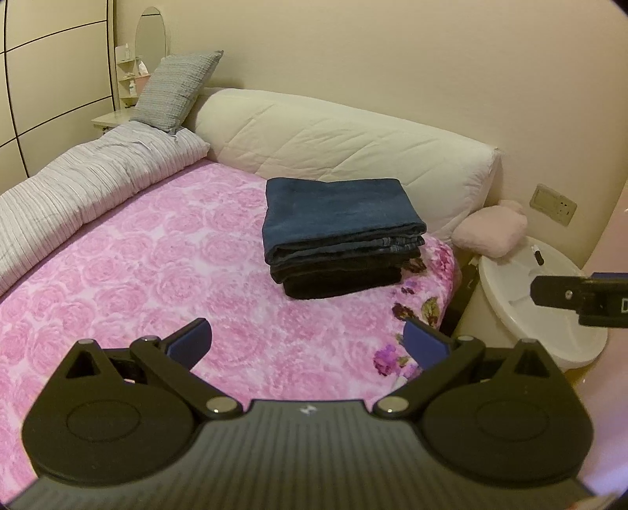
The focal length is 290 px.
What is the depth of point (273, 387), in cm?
45.7
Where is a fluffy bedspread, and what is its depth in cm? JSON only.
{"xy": [179, 254], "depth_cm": 71.1}
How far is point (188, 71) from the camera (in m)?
1.08
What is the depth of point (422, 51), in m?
0.77
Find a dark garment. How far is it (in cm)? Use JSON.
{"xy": [328, 284], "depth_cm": 64.1}
